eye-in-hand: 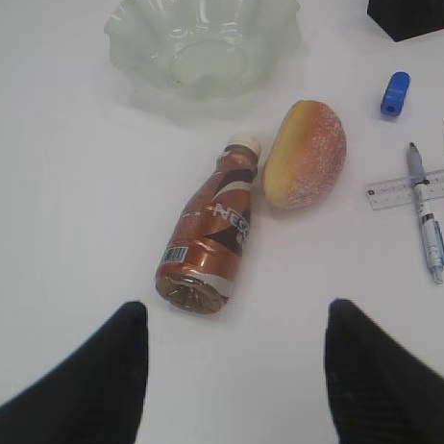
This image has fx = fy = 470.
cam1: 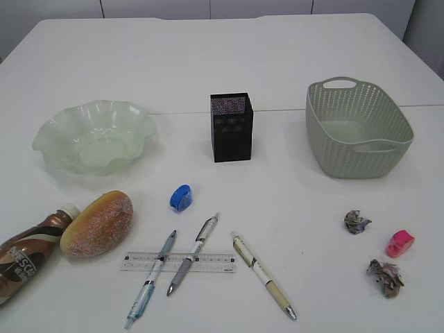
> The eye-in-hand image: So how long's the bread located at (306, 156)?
Around 4.0 in.
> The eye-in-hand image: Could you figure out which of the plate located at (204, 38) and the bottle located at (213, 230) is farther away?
The plate.
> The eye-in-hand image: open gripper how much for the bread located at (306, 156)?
Around 2.4 in.
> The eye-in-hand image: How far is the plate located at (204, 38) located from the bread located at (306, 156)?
Around 11.1 in.
